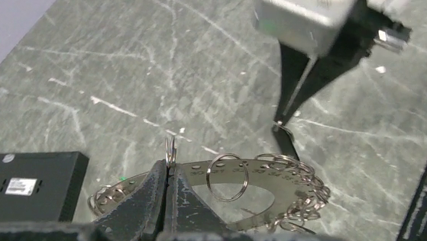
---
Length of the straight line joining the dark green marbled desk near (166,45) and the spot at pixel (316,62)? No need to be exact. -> Approx. 0.32 m.
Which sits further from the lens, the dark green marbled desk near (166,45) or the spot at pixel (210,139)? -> The dark green marbled desk near (166,45).
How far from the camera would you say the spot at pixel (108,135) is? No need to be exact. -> Approx. 0.45 m.
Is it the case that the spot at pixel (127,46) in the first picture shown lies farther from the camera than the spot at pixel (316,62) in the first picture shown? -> Yes.
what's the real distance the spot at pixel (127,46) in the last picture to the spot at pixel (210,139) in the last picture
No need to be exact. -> Approx. 0.24 m.
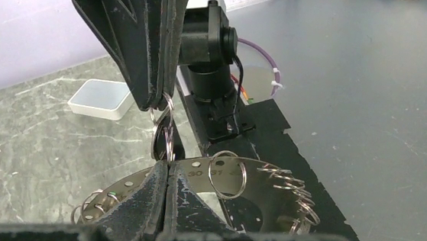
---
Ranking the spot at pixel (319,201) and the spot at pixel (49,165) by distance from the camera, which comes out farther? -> The spot at pixel (49,165).
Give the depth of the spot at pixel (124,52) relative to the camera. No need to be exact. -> Approx. 0.15 m.
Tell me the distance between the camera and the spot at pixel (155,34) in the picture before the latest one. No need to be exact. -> Approx. 0.53 m.
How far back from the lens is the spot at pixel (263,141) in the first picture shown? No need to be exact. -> Approx. 0.39 m.
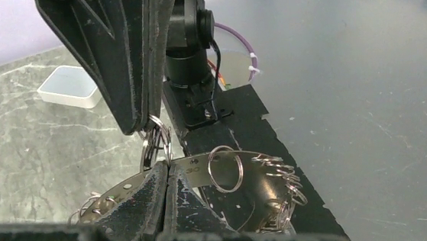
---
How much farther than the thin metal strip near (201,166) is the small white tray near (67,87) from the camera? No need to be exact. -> Approx. 0.35 m.
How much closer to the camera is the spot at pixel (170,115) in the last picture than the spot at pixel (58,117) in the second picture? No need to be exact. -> 0.08 m.
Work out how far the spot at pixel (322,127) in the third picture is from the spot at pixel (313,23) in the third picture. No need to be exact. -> Approx. 0.24 m.
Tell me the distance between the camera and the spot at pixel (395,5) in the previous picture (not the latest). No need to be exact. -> Approx. 0.65 m.
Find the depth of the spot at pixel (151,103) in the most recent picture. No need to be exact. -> Approx. 0.13 m.
